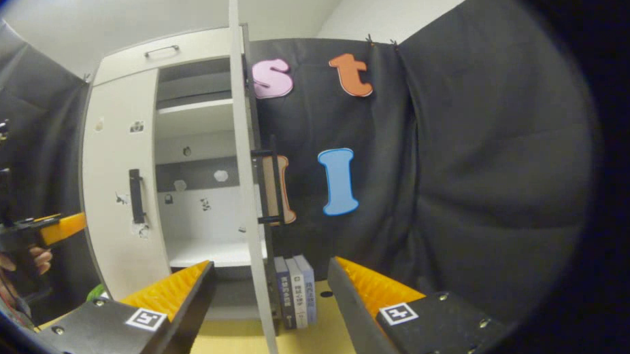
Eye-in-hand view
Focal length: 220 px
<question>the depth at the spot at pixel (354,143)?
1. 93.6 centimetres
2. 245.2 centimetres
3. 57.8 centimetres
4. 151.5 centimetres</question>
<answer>1</answer>
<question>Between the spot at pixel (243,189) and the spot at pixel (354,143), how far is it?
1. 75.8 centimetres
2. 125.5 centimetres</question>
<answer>1</answer>
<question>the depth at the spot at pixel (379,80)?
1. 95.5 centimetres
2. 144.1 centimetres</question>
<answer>1</answer>
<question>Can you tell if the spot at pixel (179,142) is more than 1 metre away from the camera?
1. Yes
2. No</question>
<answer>2</answer>
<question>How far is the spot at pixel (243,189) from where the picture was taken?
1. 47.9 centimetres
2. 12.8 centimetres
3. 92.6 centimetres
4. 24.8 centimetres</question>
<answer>4</answer>
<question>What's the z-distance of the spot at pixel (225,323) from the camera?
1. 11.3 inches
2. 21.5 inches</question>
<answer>2</answer>
